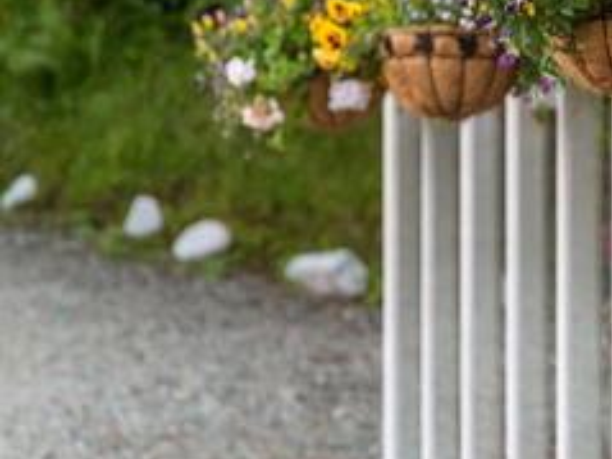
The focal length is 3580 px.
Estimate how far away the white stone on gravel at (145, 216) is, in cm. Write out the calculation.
Opposite edges: (143, 194), (143, 238)
True size ≈ 31.0 cm
Size in the image = 238 - 194 = 44 px
Distance from the camera = focal length · true size / size in the image = 3580 · 31.0 / 44 = 2522.3 cm
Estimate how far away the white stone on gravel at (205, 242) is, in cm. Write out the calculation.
Opposite edges: (171, 251), (230, 229)
True size ≈ 42.9 cm
Size in the image = √((230 - 171)² + (251 - 229)²) = 63 px
Distance from the camera = focal length · true size / size in the image = 3580 · 42.9 / 63 = 2437.8 cm
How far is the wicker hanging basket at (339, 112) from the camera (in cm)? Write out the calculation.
Opposite edges: (304, 97), (377, 97)
True size ≈ 22.4 cm
Size in the image = 377 - 304 = 73 px
Distance from the camera = focal length · true size / size in the image = 3580 · 22.4 / 73 = 1098.5 cm
